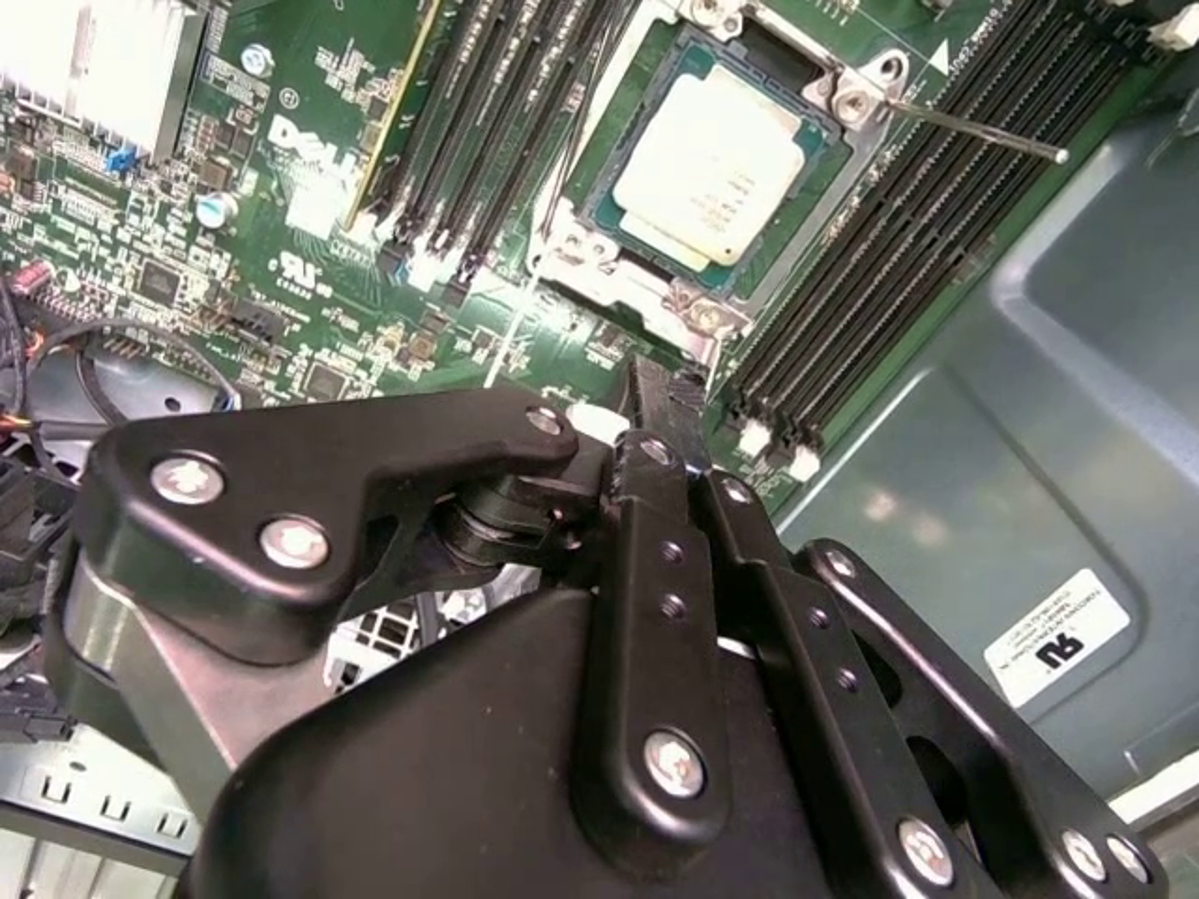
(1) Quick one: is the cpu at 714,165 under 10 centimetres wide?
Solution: yes
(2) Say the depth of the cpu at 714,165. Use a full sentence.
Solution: The cpu at 714,165 is at a depth of 20.2 centimetres.
